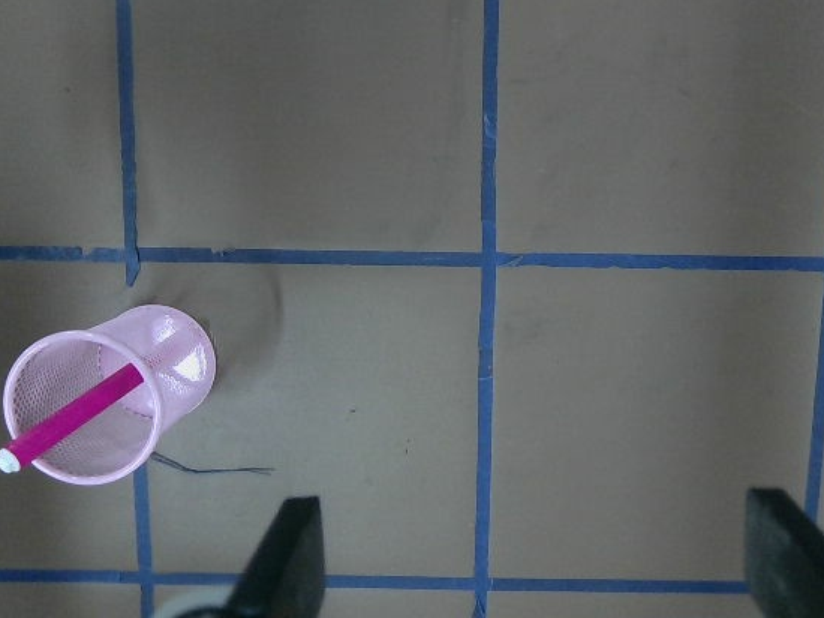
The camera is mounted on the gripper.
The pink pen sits 348 mm from the gripper's fingertips.
